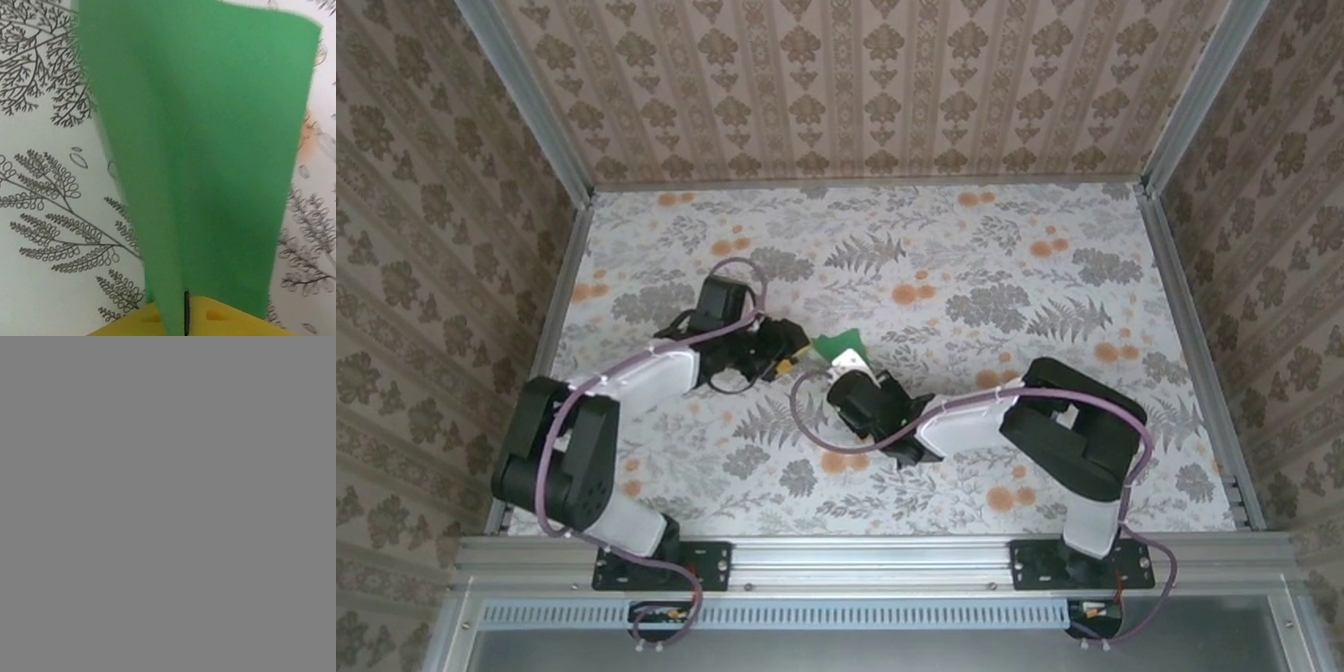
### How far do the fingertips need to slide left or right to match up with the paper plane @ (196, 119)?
0.4 centimetres to the right

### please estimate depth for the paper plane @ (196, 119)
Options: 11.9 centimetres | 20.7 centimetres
11.9 centimetres

